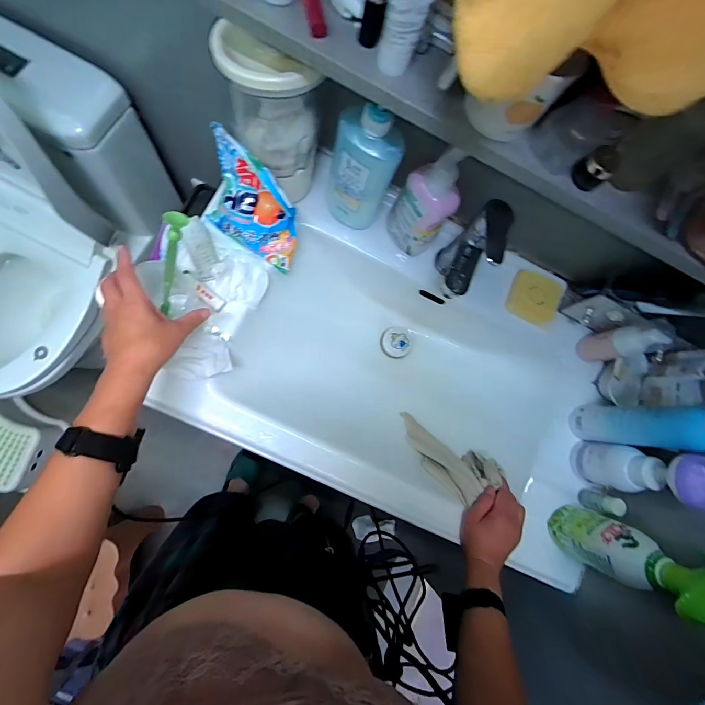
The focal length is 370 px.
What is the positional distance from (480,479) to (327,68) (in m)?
0.59

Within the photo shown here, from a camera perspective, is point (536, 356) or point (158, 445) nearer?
point (536, 356)

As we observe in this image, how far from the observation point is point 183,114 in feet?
2.63

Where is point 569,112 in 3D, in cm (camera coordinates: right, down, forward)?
(19.0, -21.0, 32.0)

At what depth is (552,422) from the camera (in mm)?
652

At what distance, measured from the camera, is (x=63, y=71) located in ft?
2.15

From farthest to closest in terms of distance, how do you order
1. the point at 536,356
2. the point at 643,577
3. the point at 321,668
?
the point at 536,356 > the point at 643,577 > the point at 321,668

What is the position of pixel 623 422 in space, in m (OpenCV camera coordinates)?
(0.408, 0.106, 0.552)

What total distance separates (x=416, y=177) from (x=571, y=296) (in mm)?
397

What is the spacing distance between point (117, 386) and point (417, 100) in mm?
406

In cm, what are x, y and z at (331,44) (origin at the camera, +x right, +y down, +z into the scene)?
(-1.9, -28.1, 33.4)

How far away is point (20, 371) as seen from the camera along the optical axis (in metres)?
0.86

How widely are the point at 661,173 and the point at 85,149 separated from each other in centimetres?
88.7

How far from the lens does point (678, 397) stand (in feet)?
1.84

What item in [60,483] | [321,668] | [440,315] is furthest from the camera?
[440,315]

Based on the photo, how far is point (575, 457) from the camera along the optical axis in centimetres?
62.1

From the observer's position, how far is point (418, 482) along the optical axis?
624mm

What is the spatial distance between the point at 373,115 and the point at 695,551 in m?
0.66

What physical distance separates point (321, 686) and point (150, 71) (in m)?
1.01

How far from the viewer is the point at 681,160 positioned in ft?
1.07

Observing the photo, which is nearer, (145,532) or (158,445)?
(145,532)

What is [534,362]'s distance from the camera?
2.206ft

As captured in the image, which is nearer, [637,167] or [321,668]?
[321,668]
